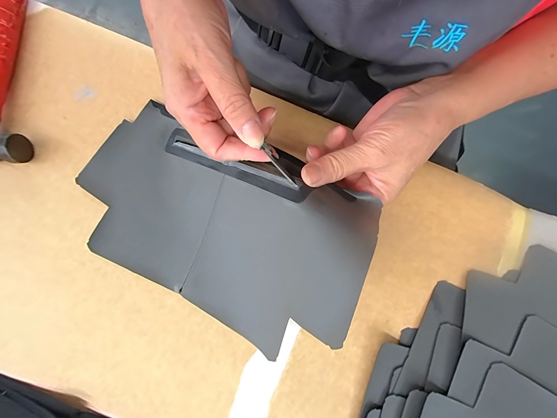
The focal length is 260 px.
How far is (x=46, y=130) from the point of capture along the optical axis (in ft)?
0.934

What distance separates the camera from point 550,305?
29.1cm

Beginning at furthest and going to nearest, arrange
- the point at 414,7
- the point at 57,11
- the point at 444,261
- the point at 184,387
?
the point at 57,11, the point at 444,261, the point at 184,387, the point at 414,7

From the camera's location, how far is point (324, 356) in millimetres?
239

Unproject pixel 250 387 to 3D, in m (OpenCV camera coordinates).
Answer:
(-0.025, 0.158, 0.233)

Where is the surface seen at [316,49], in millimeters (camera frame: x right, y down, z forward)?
(38, -159, 262)

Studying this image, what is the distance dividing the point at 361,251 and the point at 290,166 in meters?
0.091

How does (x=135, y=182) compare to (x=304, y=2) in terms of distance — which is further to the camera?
(x=135, y=182)

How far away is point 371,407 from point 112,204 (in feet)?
1.006

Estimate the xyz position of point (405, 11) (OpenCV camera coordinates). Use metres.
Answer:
(0.080, -0.124, 0.166)

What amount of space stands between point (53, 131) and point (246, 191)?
234 mm

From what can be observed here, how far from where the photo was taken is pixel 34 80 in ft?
0.963

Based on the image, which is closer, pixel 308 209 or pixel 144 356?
pixel 308 209

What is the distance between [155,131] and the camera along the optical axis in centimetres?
28.3

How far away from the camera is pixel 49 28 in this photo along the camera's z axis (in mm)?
310

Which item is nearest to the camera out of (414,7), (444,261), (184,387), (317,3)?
(414,7)

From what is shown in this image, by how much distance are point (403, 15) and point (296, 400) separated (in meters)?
0.306

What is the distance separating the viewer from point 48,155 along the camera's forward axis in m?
0.278

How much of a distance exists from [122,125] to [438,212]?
340mm

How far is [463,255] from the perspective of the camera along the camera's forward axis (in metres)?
0.257

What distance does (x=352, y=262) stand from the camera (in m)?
0.163

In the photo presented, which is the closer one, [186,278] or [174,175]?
[186,278]

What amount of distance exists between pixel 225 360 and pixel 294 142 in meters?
0.223
